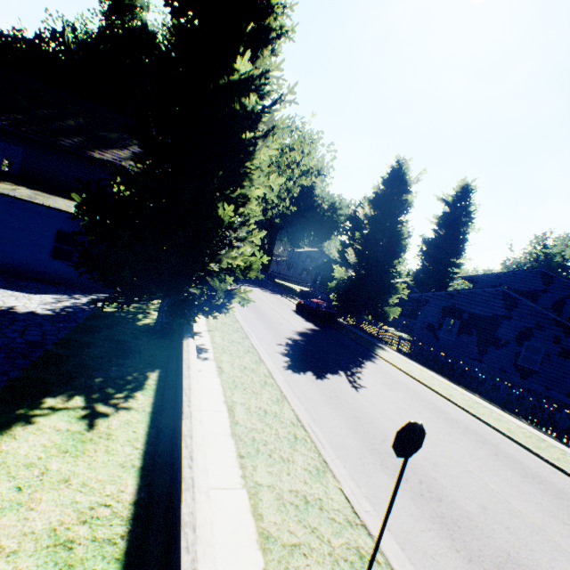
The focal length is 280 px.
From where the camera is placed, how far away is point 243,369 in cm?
971

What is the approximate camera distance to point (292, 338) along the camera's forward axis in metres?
16.1

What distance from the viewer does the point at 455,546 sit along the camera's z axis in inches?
198

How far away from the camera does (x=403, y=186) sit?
2508 centimetres

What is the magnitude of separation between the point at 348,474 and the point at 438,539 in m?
1.78

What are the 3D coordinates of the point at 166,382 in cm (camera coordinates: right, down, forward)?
(-313, 259, 756)

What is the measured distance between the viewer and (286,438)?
257 inches

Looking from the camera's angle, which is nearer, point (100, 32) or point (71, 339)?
point (71, 339)

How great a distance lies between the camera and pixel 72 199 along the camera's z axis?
15.9 meters

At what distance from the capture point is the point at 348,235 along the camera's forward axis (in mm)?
55062

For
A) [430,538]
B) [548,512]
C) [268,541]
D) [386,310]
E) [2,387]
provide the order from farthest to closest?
[386,310], [548,512], [2,387], [430,538], [268,541]

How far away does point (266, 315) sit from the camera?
20.5 m

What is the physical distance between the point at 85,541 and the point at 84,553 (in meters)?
0.15

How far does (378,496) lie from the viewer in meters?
5.71

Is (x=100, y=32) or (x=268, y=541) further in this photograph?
(x=100, y=32)

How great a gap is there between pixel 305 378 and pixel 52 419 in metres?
7.57

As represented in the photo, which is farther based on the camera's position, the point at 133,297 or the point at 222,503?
the point at 133,297

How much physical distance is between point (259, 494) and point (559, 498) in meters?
8.51

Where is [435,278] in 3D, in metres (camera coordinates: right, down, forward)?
(24.39, -1.09, 46.31)

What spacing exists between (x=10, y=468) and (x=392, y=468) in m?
7.22

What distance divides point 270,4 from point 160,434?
12856 millimetres

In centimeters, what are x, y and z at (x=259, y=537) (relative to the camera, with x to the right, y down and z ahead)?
(-36, 359, 405)

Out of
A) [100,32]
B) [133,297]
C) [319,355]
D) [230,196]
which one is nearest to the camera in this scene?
[133,297]
